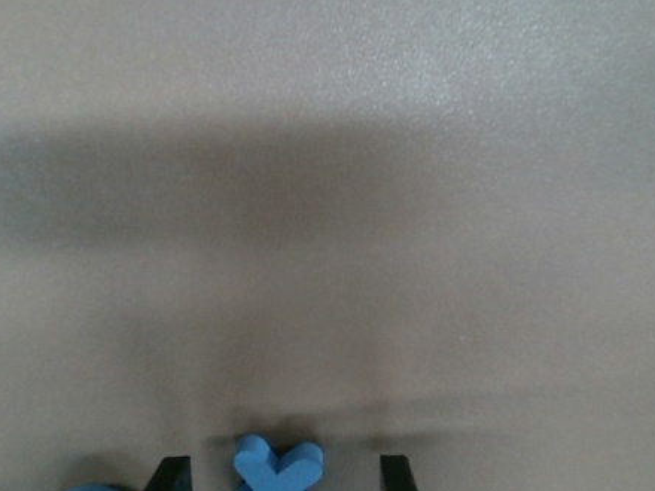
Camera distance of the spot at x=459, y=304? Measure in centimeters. 14.9 centimeters
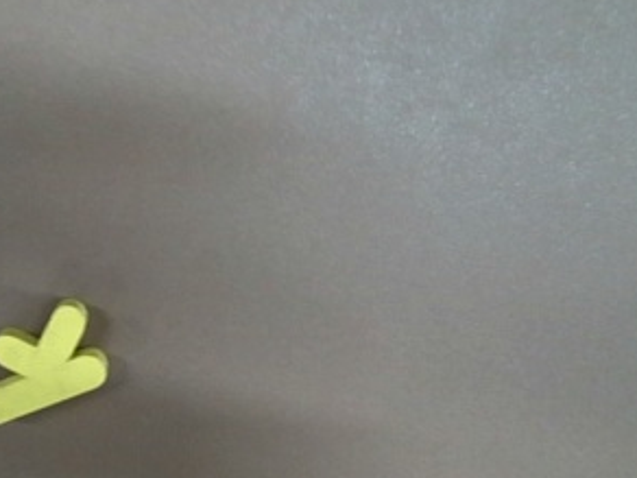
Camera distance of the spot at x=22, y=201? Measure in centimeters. 19.7 centimeters
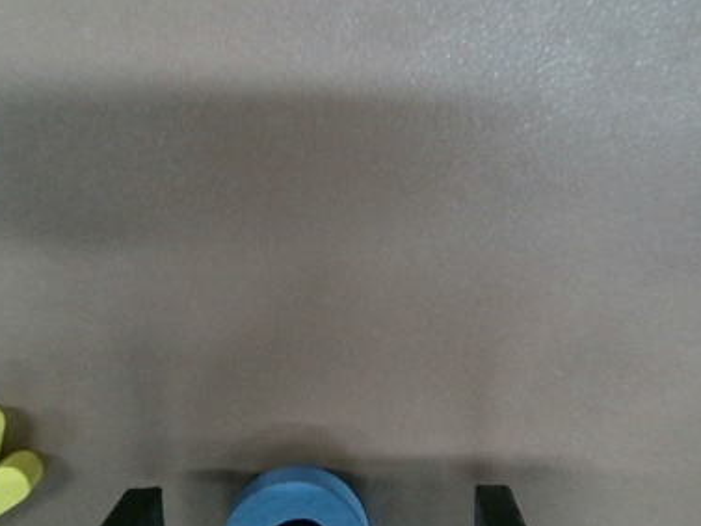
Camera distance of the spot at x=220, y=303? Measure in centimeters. 15.1 centimeters
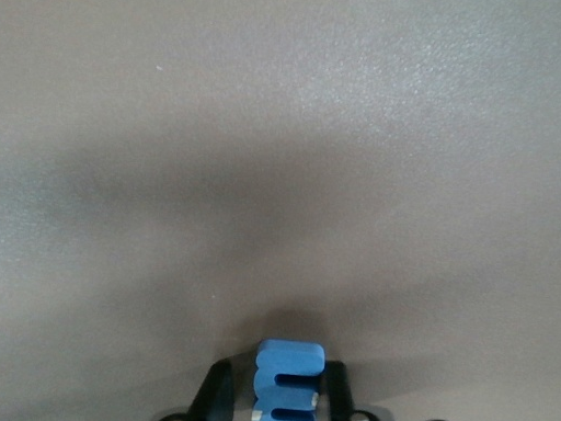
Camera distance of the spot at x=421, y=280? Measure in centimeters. 14.4 centimeters
